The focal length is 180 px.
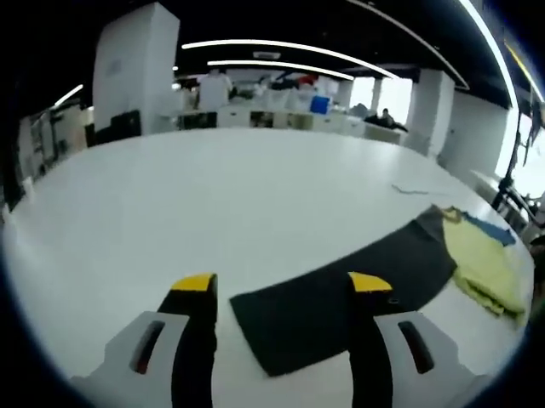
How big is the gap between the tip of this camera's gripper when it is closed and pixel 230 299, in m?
0.073

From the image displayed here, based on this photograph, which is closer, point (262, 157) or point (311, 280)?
point (311, 280)

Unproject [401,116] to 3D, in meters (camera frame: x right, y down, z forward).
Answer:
(3.522, -2.454, 3.905)

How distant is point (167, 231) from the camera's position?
229mm

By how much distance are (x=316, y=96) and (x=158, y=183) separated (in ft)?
7.470

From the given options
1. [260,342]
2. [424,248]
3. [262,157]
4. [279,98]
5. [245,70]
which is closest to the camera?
[260,342]

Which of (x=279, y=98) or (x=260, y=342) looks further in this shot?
(x=279, y=98)

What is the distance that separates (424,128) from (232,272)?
4577 millimetres

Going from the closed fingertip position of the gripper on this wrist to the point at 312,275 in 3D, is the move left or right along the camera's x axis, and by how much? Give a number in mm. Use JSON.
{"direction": "right", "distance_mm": 39}

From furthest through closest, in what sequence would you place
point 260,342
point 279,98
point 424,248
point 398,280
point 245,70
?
point 245,70, point 279,98, point 424,248, point 398,280, point 260,342

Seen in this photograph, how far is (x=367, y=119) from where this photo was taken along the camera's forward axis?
2.377 m

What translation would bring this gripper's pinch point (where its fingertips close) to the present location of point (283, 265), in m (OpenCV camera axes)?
(0.007, 0.025, 0.077)

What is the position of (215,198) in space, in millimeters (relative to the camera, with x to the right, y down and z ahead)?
(-117, -5, 319)

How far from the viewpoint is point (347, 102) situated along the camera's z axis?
18.407ft

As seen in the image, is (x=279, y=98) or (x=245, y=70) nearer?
(x=279, y=98)

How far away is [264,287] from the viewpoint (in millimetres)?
172

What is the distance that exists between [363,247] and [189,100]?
7.925 feet

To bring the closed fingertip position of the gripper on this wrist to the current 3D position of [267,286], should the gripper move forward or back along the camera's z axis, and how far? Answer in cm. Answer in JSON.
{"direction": "forward", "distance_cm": 4.9}

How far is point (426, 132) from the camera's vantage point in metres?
2.797

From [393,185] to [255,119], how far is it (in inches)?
177.78

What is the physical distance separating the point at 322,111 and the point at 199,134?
6.111ft

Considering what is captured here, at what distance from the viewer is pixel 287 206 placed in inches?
12.43

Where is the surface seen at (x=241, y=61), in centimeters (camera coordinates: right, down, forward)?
(-120.3, -442.0, 437.4)

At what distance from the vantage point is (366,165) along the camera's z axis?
53.2cm

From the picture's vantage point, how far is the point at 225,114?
189.1 centimetres

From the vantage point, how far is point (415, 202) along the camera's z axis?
0.361m

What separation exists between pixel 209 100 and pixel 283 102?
0.921 meters
